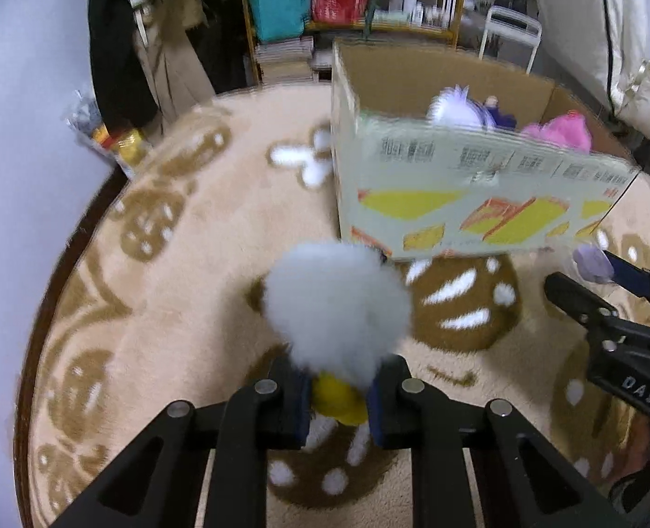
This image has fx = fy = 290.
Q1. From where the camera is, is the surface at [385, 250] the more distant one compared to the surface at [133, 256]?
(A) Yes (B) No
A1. B

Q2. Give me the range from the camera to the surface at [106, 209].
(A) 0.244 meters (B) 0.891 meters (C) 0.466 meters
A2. B

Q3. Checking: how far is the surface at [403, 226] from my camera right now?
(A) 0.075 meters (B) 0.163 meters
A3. B

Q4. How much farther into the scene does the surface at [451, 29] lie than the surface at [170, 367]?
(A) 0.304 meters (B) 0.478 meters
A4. B

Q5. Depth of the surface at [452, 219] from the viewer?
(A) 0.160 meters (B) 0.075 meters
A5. A

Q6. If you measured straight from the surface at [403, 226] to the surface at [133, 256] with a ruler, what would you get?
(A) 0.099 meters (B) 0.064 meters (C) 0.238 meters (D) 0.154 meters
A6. C

